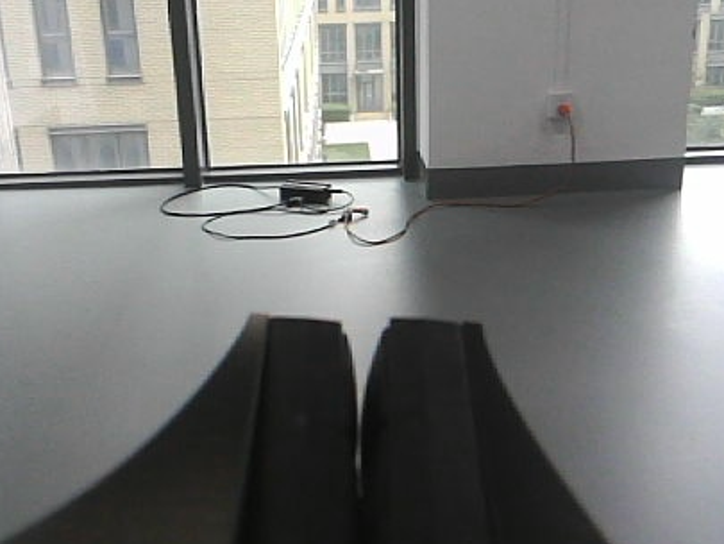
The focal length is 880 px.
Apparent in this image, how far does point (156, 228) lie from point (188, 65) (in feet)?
2.060

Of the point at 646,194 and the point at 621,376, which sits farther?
the point at 646,194

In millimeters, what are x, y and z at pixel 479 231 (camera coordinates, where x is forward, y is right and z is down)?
(2649, 353, -121)

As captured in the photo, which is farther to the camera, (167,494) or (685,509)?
(685,509)

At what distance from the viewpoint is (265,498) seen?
86mm

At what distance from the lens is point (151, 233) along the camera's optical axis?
2.771 metres

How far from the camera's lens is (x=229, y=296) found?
2.328 meters

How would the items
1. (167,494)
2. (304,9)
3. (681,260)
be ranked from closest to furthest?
1. (167,494)
2. (681,260)
3. (304,9)

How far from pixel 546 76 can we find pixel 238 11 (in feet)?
3.564

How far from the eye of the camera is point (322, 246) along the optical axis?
2.600 meters

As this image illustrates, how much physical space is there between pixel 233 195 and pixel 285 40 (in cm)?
58.4

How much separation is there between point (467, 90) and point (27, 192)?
5.338 ft

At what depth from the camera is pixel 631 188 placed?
2.940m

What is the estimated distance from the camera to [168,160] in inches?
127.39

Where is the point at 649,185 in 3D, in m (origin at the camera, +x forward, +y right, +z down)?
(2.941, 0.949, -0.288)

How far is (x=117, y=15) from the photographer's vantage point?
305.6cm

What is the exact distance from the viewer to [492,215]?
2772mm

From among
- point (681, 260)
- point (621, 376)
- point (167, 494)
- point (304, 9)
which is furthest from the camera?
point (304, 9)

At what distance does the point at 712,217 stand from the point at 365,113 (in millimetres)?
1206

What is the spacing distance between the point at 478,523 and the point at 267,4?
3111 millimetres

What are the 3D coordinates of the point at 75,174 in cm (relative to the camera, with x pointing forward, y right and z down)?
(324.7, -105.9, -36.0)

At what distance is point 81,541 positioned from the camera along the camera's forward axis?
0.075 meters

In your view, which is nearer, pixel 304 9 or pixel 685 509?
pixel 685 509
